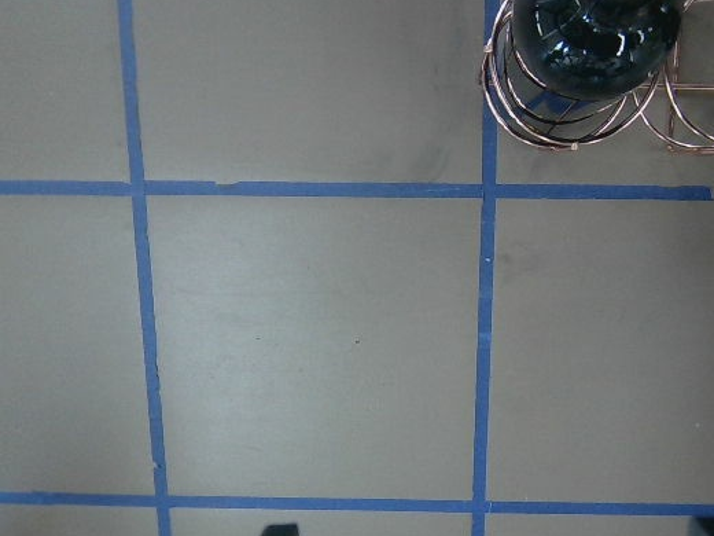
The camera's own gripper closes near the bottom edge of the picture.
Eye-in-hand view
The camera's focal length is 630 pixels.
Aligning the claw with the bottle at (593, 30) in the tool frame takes 47 mm to the right and 156 mm up.
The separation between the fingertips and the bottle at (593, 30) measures 193 mm.
